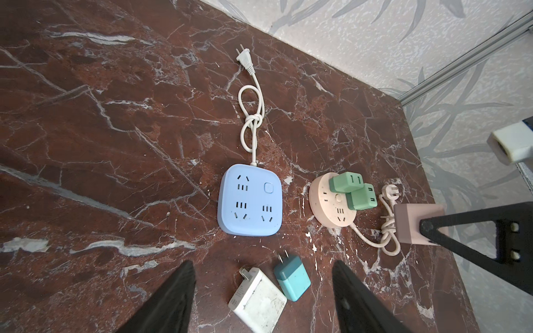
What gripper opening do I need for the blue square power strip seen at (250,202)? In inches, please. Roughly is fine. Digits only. 4
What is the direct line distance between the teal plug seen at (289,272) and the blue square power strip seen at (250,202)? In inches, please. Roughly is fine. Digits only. 4
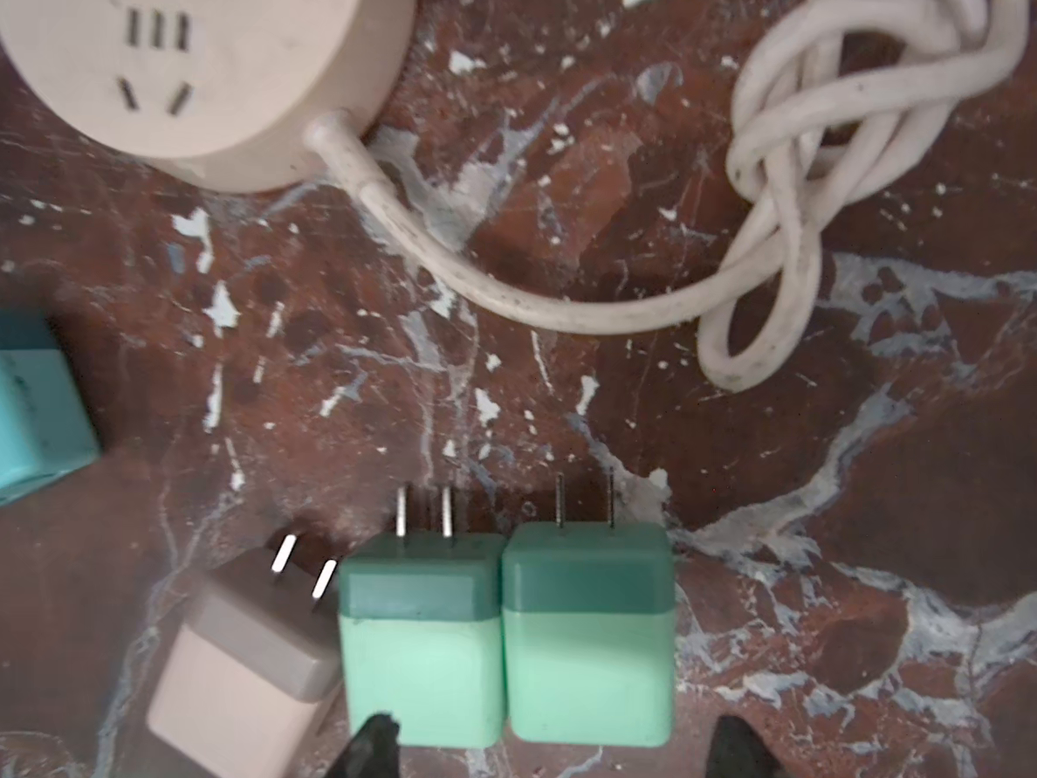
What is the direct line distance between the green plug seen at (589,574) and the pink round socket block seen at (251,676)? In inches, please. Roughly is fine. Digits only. 4
